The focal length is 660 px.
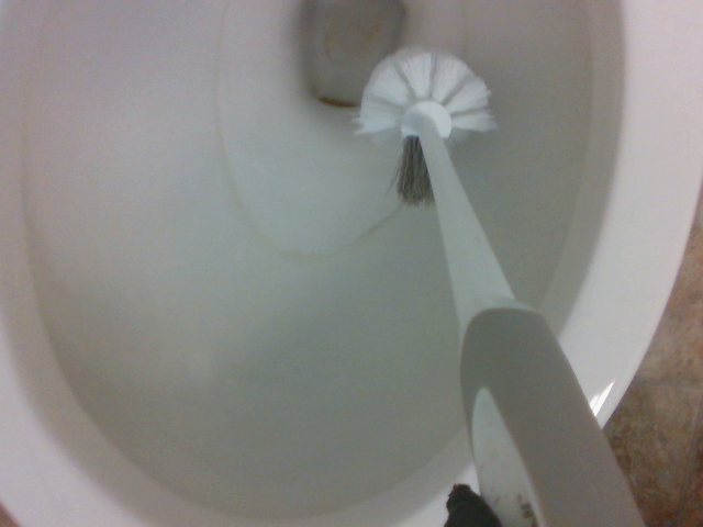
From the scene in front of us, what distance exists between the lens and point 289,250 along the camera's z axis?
1.542 ft

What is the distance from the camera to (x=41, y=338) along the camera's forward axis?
0.331m

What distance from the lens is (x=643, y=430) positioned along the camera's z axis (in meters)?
0.690

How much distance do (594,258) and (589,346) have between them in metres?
0.039

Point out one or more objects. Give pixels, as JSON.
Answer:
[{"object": "white toilet brush", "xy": [427, 94]}]

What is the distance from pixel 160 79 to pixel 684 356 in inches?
22.40

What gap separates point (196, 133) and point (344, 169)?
0.359ft

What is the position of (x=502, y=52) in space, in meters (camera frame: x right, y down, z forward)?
(0.089, -0.121, 0.396)

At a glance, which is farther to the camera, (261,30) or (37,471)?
(261,30)

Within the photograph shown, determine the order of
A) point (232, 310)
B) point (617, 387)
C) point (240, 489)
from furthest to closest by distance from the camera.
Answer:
point (232, 310), point (240, 489), point (617, 387)

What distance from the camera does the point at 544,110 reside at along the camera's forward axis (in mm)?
355

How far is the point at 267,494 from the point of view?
34.9cm

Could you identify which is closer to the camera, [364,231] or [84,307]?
[84,307]

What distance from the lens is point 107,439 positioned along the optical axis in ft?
1.112

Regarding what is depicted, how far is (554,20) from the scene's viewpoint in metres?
0.346

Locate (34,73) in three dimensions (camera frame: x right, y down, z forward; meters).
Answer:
(-0.153, -0.088, 0.323)

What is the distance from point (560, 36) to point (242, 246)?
240 millimetres

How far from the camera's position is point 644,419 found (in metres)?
0.689
